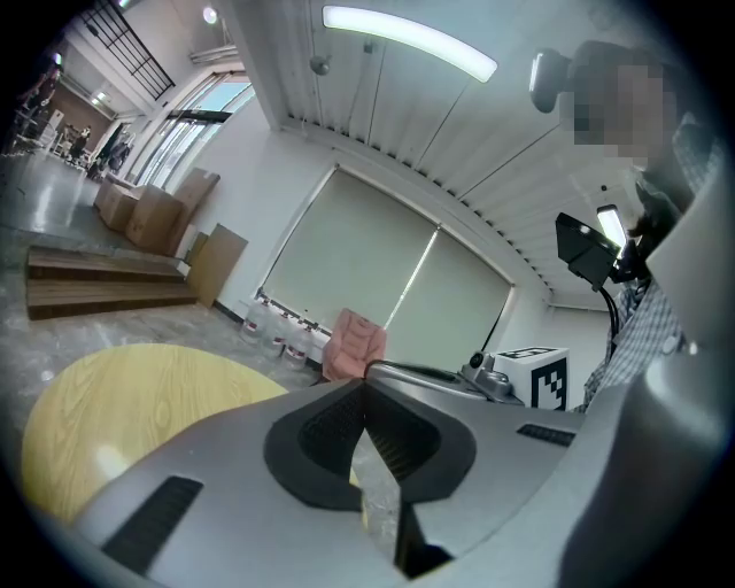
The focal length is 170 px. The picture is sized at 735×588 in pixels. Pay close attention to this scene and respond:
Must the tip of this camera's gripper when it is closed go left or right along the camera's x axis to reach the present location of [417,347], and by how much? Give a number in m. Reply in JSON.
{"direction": "right", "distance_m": 0.732}

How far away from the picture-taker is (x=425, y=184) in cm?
200.2

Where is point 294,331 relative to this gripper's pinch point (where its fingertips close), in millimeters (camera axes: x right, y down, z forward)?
(-766, 350, 1692)

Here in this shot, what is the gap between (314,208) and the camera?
2140 millimetres

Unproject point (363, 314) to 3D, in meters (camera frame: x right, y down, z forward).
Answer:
(-0.007, 0.252, 2.205)

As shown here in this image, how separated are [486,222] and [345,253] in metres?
2.086

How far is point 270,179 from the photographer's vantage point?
1887 mm

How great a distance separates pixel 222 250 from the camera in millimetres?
1805

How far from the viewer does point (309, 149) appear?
193.0 centimetres

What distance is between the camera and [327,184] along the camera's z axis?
2.155 meters

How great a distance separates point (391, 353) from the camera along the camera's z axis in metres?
2.241

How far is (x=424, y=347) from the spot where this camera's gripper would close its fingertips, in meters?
2.451

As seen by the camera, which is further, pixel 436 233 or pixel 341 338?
pixel 436 233

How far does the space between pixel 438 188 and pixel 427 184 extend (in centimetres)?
15.6

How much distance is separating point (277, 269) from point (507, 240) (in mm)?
3356

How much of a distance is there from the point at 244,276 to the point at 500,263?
142.33 inches

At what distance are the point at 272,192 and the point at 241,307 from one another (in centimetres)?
151.3

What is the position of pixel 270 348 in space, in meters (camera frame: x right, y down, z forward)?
(-1.020, 0.592, 1.720)

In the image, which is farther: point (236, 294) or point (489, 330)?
point (489, 330)

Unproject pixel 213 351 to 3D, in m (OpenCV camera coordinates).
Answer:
(-1.321, 0.505, 1.197)

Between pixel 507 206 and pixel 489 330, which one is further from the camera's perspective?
pixel 489 330

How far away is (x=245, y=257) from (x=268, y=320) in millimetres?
863

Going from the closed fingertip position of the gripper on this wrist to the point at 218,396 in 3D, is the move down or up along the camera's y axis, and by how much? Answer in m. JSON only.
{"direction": "down", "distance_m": 0.171}

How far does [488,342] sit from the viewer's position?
7.857 feet

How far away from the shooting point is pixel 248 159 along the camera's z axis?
182.9 cm
